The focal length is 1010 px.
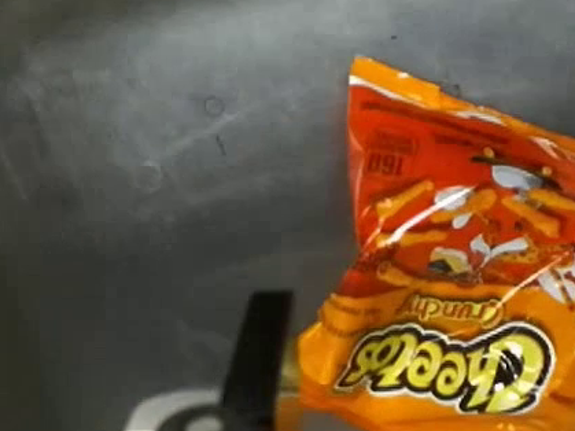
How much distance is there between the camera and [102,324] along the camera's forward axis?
0.361 m

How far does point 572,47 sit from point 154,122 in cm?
14.4

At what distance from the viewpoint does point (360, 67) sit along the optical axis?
33.5 cm

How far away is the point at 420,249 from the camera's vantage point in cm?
33.3

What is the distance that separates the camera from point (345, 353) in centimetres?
33.3

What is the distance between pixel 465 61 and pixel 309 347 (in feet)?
0.359

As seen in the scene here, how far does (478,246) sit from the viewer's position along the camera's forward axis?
13.08 inches

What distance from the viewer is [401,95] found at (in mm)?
333

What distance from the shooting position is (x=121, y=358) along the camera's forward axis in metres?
0.365

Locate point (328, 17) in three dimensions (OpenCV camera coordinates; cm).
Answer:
(1.4, -6.6, 33.5)

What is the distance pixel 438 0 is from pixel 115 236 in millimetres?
137

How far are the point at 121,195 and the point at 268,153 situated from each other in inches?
2.08

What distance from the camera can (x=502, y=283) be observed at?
0.333 metres

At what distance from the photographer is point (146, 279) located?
0.361 m

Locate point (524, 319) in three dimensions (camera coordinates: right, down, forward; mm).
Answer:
(80, 35, 332)

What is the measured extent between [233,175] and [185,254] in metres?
0.034

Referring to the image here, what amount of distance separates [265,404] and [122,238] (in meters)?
0.237

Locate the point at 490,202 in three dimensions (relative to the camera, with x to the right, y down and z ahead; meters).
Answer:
(0.068, -0.004, 0.332)
